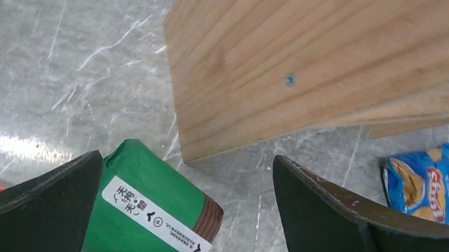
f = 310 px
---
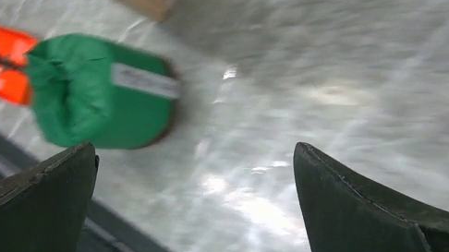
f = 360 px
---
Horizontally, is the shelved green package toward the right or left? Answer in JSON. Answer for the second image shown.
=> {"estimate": "left"}
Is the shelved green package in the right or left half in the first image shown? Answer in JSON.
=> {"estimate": "left"}
